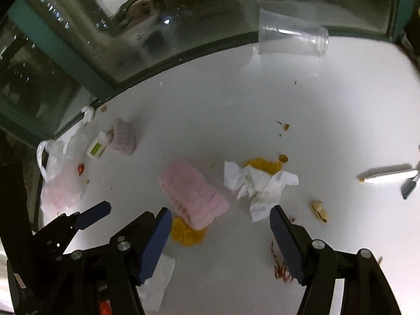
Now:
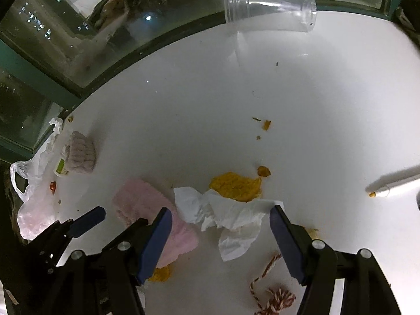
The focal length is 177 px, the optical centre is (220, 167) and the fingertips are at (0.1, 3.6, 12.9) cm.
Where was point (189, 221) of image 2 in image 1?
[231, 187]
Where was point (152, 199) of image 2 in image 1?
[193, 177]
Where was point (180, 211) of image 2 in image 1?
[224, 178]
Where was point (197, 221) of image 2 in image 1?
[236, 188]
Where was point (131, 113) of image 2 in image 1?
[173, 108]
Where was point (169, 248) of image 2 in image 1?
[204, 213]
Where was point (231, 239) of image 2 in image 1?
[259, 204]
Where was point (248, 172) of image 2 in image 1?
[272, 158]
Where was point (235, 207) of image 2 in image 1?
[266, 177]
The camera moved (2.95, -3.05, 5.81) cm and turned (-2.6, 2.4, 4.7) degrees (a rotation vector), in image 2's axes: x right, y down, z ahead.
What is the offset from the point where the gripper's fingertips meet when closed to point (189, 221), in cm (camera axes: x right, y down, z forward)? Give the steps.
Match in image 1: (231, 187)
Lens distortion: small
With the camera's turn undone = (231, 187) rotated by (2.6, -2.4, -4.7) degrees = (225, 178)
Disparity in y = 178 - 221 = -43 px
Pixels from centre = 178 - 167 = 11 px
Depth = (focal length * move down - pixels from centre * move ahead) / disparity = (177 * (-3.05) - 11 * 5.81) / (-43) = (-539.85 - 63.91) / (-43) = -603.76 / (-43) = 14.0 cm
Right of the camera ≈ -2.5 cm
Down from the camera ≈ 4.5 cm
Offset = (right, down, depth) - fingertips = (-2.5, 4.5, 14.0) - (0.1, 3.6, 12.9) = (-2.6, 0.9, 1.1) cm
Between the fingers? maybe
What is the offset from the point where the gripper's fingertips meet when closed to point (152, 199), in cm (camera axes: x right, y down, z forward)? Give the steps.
Match in image 1: (193, 177)
Lens distortion: too large to triangulate
Depth ≈ 15.7 cm
Right of the camera ≈ -6.4 cm
Down from the camera ≈ 3.1 cm
Offset = (right, down, depth) - fingertips = (-6.4, 3.1, 15.7) - (0.1, 3.6, 12.9) = (-6.5, -0.5, 2.8) cm
Between the fingers? no
